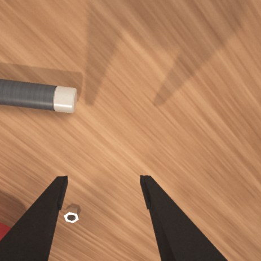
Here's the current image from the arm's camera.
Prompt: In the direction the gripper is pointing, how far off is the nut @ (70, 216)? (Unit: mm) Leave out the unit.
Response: 47

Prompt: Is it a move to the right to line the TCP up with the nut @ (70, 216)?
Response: No.

